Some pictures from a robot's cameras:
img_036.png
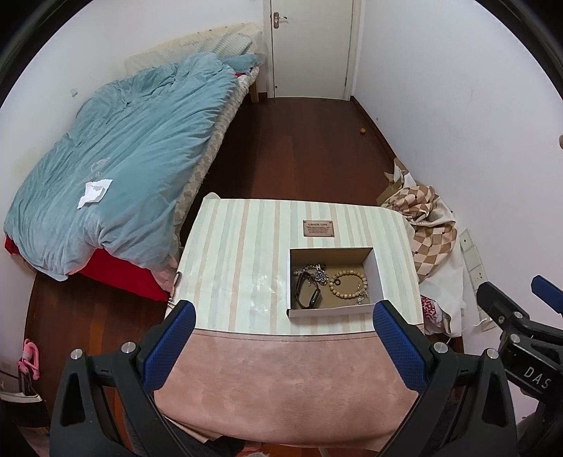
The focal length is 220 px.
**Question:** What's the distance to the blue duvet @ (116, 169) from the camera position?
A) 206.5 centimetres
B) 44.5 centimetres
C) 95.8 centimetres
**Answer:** B) 44.5 centimetres

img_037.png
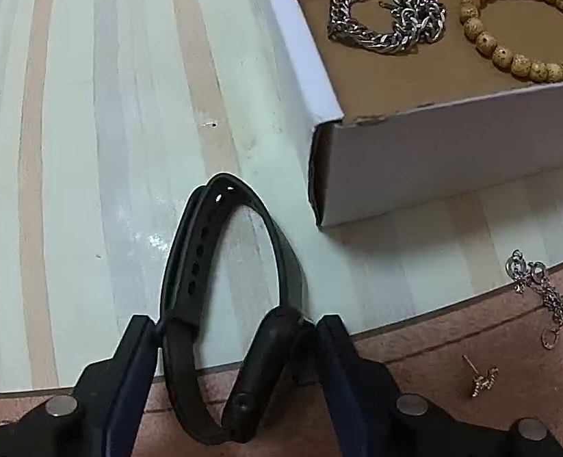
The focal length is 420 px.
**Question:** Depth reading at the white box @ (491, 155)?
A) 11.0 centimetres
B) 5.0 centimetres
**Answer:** A) 11.0 centimetres

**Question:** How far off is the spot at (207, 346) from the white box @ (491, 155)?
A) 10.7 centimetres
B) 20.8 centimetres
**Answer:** A) 10.7 centimetres

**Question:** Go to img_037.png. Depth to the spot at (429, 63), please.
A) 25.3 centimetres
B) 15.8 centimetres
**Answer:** B) 15.8 centimetres

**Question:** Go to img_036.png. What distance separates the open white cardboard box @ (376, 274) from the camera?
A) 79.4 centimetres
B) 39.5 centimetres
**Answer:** B) 39.5 centimetres

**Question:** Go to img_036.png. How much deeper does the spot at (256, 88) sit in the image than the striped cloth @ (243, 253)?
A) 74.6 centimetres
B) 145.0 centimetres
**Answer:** B) 145.0 centimetres

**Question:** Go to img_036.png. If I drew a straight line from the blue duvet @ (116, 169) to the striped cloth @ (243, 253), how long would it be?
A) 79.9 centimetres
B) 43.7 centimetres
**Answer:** B) 43.7 centimetres

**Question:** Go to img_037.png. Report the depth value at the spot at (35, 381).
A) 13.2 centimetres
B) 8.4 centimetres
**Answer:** A) 13.2 centimetres

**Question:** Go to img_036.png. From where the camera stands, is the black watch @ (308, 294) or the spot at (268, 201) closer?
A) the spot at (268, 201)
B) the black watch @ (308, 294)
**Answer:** B) the black watch @ (308, 294)

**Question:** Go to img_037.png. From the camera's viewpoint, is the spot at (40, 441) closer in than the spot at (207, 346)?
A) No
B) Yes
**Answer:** B) Yes

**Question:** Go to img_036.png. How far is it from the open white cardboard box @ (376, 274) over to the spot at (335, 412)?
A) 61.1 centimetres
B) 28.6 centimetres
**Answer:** B) 28.6 centimetres

